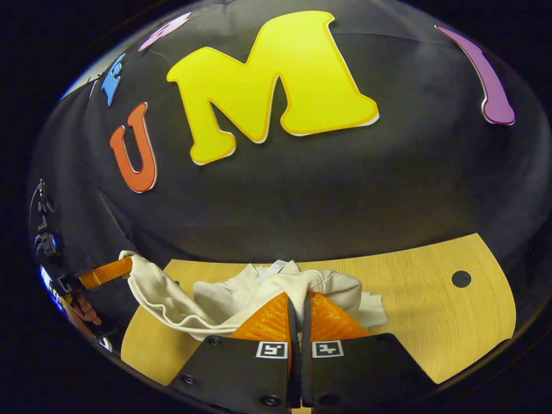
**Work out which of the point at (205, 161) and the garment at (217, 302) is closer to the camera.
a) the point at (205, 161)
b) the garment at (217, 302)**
a) the point at (205, 161)

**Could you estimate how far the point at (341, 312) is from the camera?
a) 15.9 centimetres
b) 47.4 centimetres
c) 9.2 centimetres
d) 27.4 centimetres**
c) 9.2 centimetres

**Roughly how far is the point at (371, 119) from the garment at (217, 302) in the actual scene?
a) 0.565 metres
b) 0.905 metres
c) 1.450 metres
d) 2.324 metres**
a) 0.565 metres

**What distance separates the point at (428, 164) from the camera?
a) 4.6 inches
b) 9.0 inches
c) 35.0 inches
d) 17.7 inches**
b) 9.0 inches

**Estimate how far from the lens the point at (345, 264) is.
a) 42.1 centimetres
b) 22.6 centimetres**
a) 42.1 centimetres

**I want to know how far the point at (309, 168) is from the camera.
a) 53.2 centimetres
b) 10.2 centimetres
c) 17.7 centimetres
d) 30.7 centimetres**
d) 30.7 centimetres

